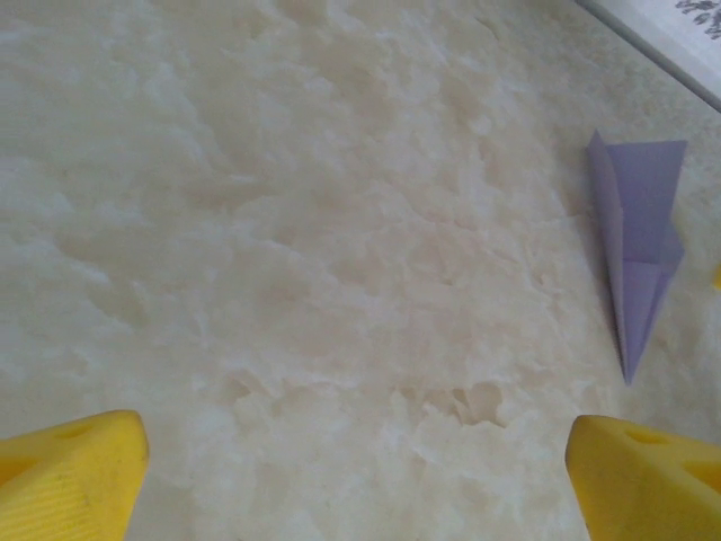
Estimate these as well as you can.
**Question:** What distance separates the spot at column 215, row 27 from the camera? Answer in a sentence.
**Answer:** I'd say 10 inches.

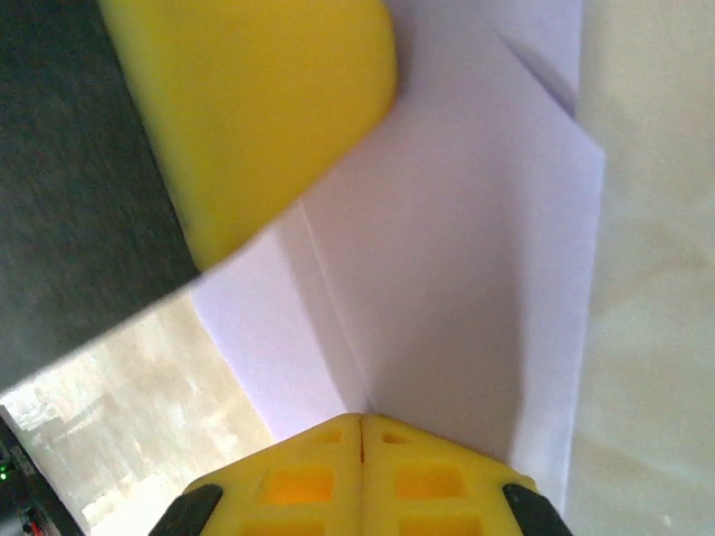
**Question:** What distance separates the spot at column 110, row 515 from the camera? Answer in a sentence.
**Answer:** I'd say 10 inches.

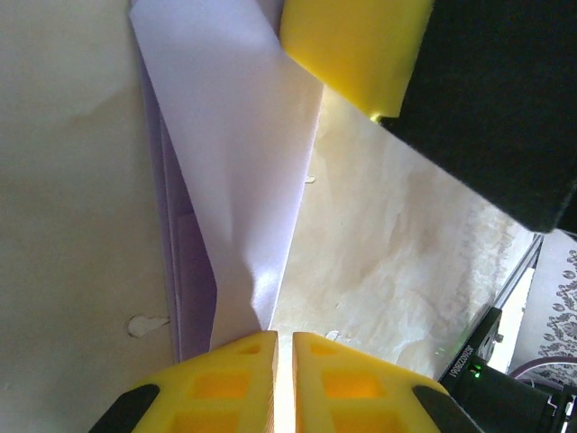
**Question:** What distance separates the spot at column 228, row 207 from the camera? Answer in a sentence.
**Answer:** I'd say 3 inches.

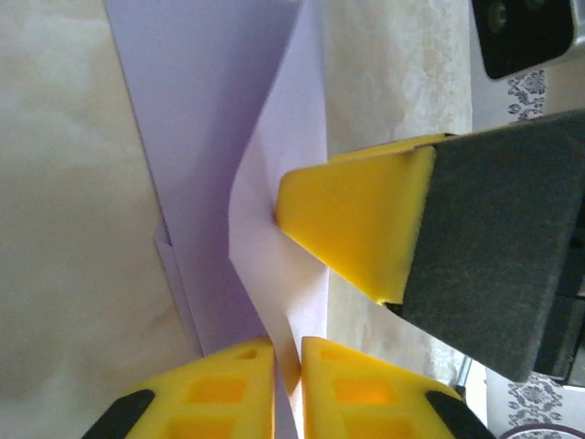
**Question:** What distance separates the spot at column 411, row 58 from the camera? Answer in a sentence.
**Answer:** I'd say 10 inches.

